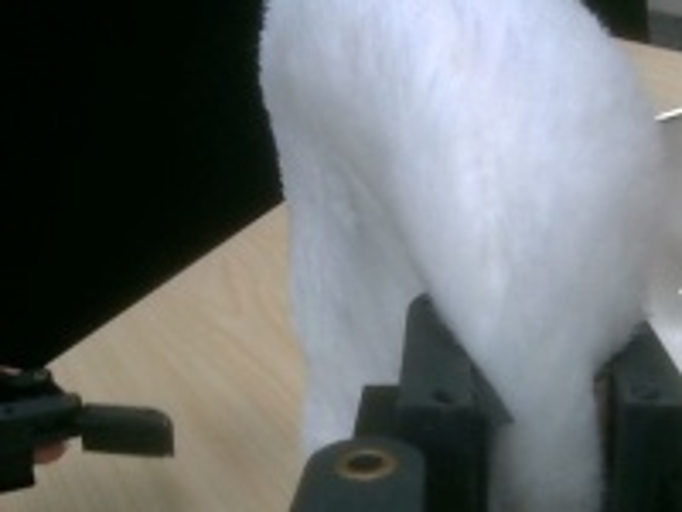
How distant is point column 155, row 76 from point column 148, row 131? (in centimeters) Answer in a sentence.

distance from point column 148, row 131 to point column 155, row 76 is roughly 4.8 cm

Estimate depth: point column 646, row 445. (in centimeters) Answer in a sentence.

The image puts point column 646, row 445 at a depth of 7.6 cm.

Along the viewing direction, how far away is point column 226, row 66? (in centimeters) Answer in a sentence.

The distance between the camera and point column 226, row 66 comes out to 71.6 cm.

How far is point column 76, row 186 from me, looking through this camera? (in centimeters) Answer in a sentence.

The estimated depth of point column 76, row 186 from the camera is 68.5 cm.

